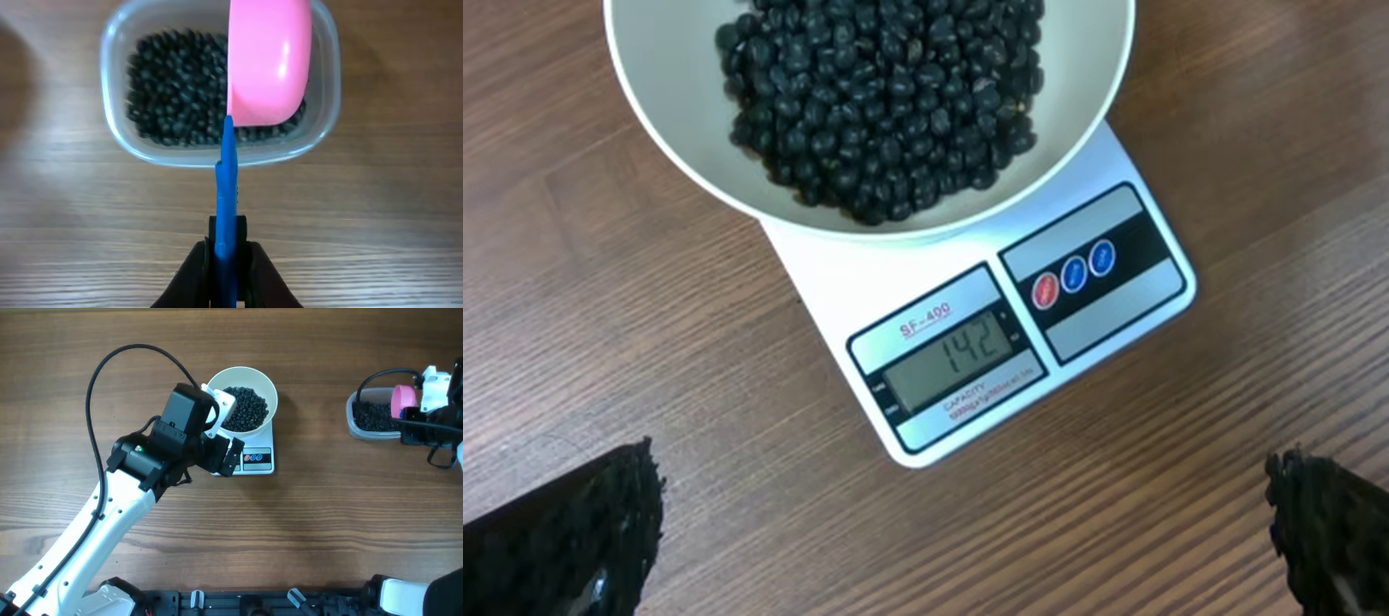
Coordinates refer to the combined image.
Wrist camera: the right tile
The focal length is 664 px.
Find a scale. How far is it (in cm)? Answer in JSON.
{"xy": [838, 279], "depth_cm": 27.3}
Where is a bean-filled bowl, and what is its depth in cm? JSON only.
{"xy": [665, 129], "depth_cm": 20.6}
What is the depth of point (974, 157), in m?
0.257
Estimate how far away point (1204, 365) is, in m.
0.303
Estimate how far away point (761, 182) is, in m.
0.247
